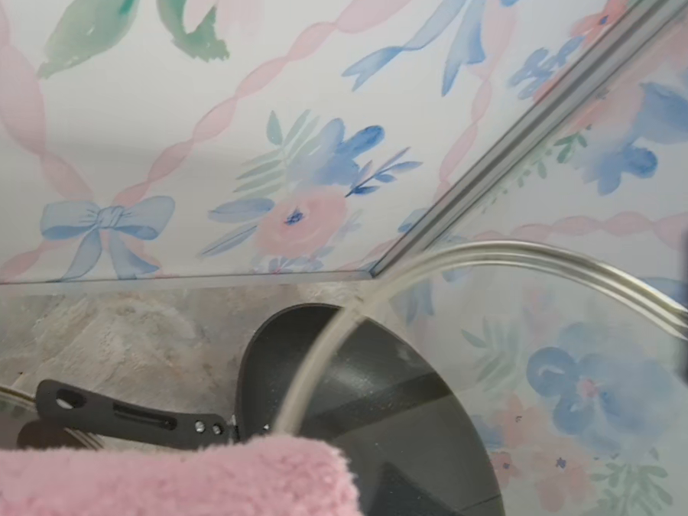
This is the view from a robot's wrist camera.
(1) Need depth of pixel x=258, y=67 from the camera. I need it in centimetres. Leave out the unit.
Solution: 47.5
(2) What's the distance from my viewpoint to pixel x=17, y=85, in centimetres? Leave out the unit.
Solution: 34.5
(3) depth of pixel x=615, y=342
I need it in centimetres. Leave out the unit.
Solution: 74.1
(4) Compare pixel x=390, y=165 with pixel x=67, y=156: which one is closer to the camera?
Solution: pixel x=67, y=156
(5) How far does pixel x=48, y=272 sit from pixel x=258, y=67, in centimetres? Leave out the unit.
Solution: 29.3
(6) Let me know whether pixel x=48, y=272 is farther from the camera than 35 cm. Write 1 for yes and 0 for no.
Solution: 1
(7) Find the distance between pixel x=407, y=4 and the camera. I need it in centimetres. Leave out the unit.
Solution: 52.5
